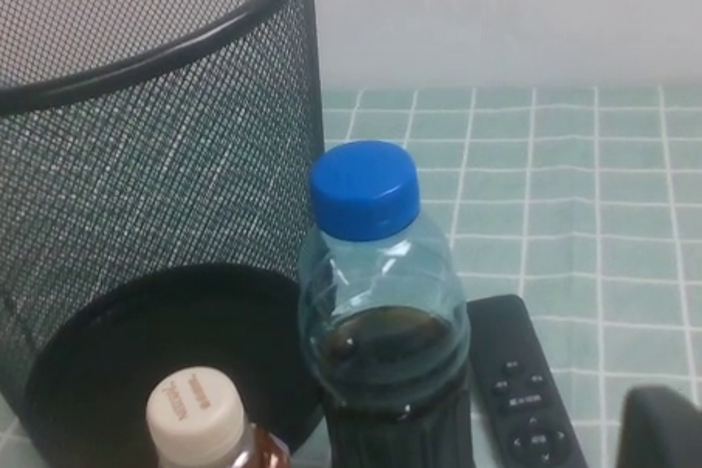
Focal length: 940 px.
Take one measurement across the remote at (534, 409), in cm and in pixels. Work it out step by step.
Physical size ≈ 4.4 cm
Edges: (491, 426), (560, 399)
Size in the image = √((560 - 491)² + (426 - 399)²) = 74 px
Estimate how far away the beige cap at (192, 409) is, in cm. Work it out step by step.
Physical size ≈ 3.8 cm
Edges: (177, 372), (213, 462)
Size in the image = √((213 - 177)² + (462 - 372)²) = 97 px
Distance = focal length · physical size / size in the image = 940 · 3.8 / 97 = 36.8 cm
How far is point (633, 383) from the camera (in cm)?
56.6
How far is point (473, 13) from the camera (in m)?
0.80
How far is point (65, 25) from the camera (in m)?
0.55
